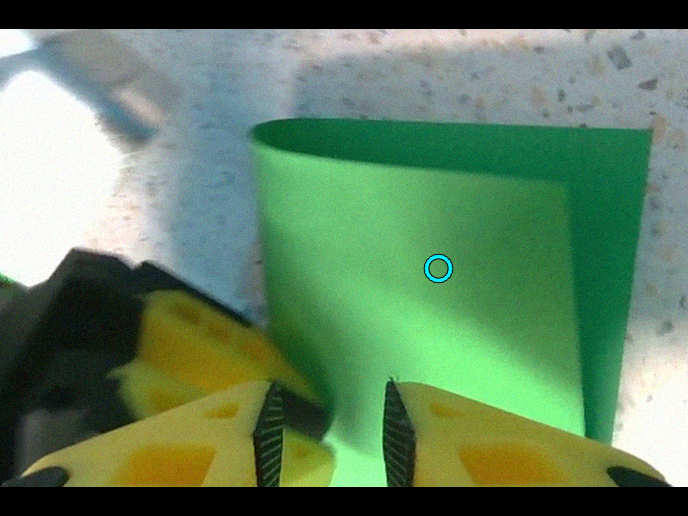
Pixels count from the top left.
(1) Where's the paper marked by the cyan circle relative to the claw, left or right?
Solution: right
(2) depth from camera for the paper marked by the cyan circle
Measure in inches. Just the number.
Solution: 4.9
